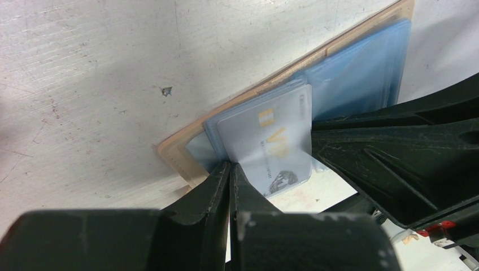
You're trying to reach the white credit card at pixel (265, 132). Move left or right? right
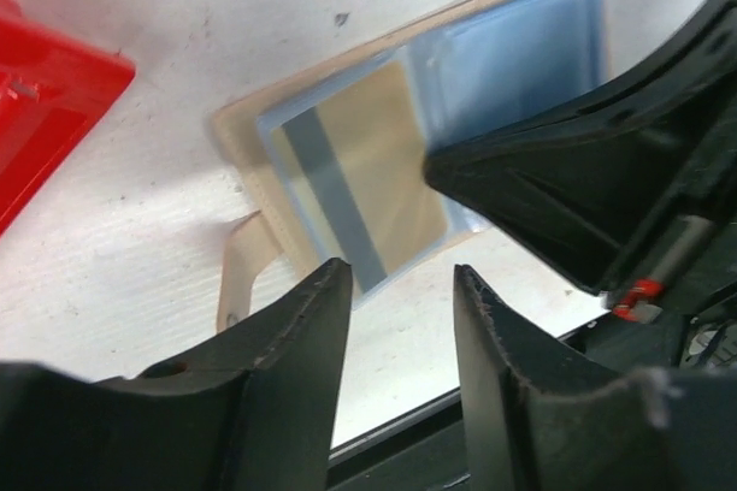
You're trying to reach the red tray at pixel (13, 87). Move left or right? left
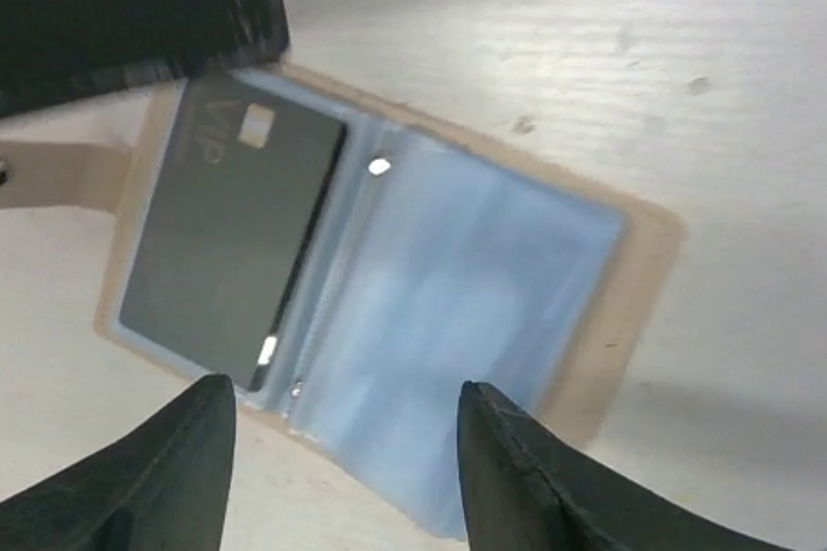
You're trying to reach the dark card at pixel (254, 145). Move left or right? left
